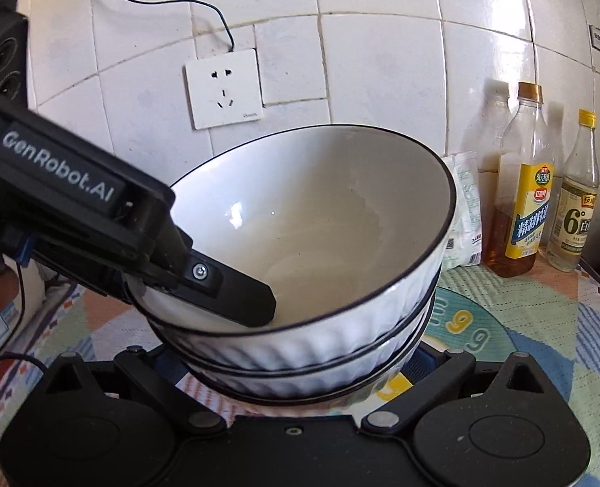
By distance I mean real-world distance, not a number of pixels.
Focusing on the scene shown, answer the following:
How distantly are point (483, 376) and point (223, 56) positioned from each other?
38.0 cm

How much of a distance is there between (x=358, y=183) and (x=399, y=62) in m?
0.27

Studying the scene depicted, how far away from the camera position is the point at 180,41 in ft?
0.97

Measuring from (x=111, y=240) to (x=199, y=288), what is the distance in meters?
0.04

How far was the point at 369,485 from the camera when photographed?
0.121ft

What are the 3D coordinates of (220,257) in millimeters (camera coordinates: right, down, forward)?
(-37, 6, 137)

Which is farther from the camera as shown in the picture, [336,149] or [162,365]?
[336,149]

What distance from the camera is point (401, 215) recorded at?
115mm

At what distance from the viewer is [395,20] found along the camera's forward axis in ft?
0.91

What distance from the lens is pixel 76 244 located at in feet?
0.23

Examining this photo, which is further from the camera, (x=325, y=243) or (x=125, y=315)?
(x=125, y=315)

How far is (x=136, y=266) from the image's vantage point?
0.252ft

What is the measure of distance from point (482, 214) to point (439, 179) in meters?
0.35

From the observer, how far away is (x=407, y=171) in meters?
0.11

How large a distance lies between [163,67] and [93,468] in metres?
0.41

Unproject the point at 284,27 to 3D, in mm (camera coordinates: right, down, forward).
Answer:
(-16, -256, 289)

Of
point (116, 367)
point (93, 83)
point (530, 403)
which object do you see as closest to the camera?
point (530, 403)

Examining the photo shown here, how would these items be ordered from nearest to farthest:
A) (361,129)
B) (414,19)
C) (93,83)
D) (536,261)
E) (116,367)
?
(116,367)
(361,129)
(414,19)
(93,83)
(536,261)

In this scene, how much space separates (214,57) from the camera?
0.994 ft

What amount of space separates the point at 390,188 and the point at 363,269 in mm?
36

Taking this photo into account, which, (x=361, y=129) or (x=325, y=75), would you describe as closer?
(x=361, y=129)

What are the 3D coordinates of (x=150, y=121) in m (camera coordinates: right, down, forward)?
(-0.199, -0.167, 0.348)

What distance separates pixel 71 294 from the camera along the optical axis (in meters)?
0.41
